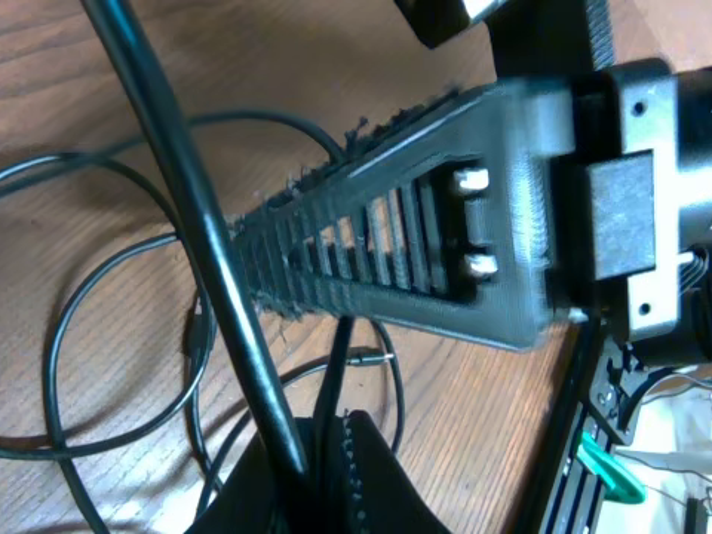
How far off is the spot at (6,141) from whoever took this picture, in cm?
20.8 centimetres
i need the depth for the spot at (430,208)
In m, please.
0.120 metres
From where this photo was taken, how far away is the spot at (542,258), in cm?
12.0 centimetres
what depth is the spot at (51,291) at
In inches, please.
8.1 inches
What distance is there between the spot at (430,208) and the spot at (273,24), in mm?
263 millimetres
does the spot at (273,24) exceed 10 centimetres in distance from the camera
yes
